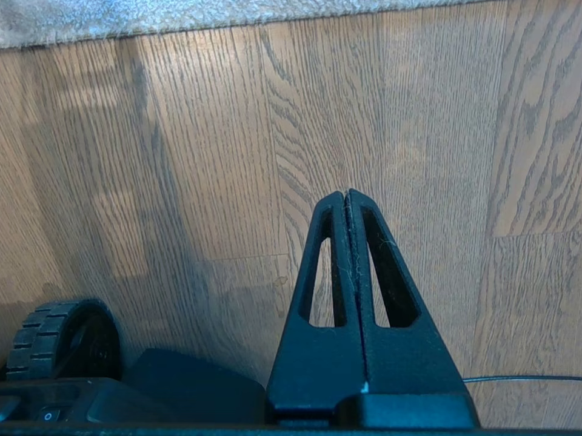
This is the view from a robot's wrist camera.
how far away is the spot at <253, 94> from the spot at <291, 135>
Use meters.
0.060 meters

distance from camera to the spot at <269, 60> in meters?
0.412 meters

What's the z-distance of the spot at <377, 128> from the camera in meters?
0.431 meters

Could you work out the distance between the spot at <196, 372> and the spot at <198, 267> in meters?
0.140 meters

the spot at <198, 267> or the spot at <253, 94> nearer to camera
the spot at <253, 94>

What's the depth to the spot at <291, 135> in meters?
0.442 meters

